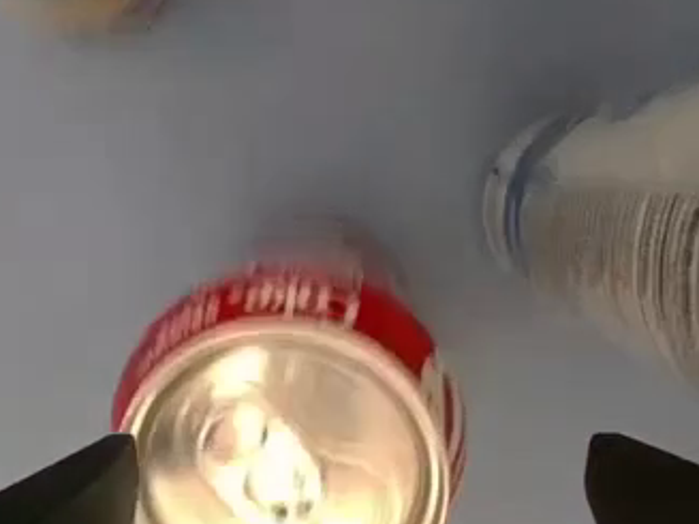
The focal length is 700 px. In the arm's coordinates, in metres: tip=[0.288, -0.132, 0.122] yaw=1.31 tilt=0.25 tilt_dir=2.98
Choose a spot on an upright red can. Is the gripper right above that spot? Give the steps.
Upright red can: at (291, 450)
Where the gripper would land: (362, 465)
Offset right in the picture ≈ -0.011 m
Offset up in the picture ≈ 0.004 m
Picture right, in the arm's axes = (cos(yaw), sin(yaw)) = (cos(1.31), sin(1.31)) = (0.258, 0.966)
Picture up, in the arm's axes = (-sin(yaw), cos(yaw)) = (-0.966, 0.258)
Move = offset right × picture right + offset up × picture up = -0.011 × (0.258, 0.966) + 0.004 × (-0.966, 0.258) = (-0.007, -0.010) m
Goal = tip + move = (0.288, -0.132) + (-0.007, -0.010) = (0.281, -0.142) m
Length of the move = √((-0.007)² + (-0.010)²) = 0.012 m
Lined up (within 0.02 m)? 0.012 < 0.02, so yes
